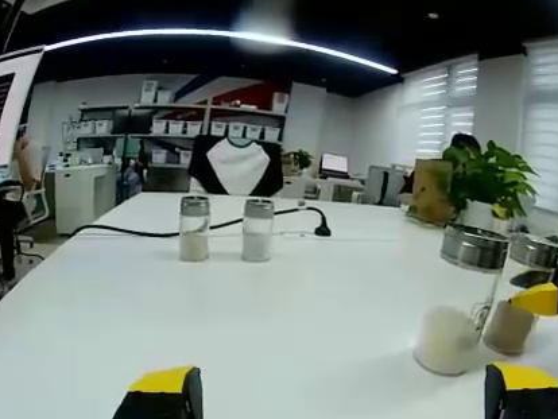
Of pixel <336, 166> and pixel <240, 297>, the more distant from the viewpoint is pixel <336, 166>.
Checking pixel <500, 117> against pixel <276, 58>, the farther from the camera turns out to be pixel <276, 58>.
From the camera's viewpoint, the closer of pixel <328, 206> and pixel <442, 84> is pixel <328, 206>.
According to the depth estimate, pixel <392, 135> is 13 feet from the camera.
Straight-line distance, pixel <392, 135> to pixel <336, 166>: 4 feet.
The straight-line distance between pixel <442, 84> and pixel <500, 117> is 4 feet.
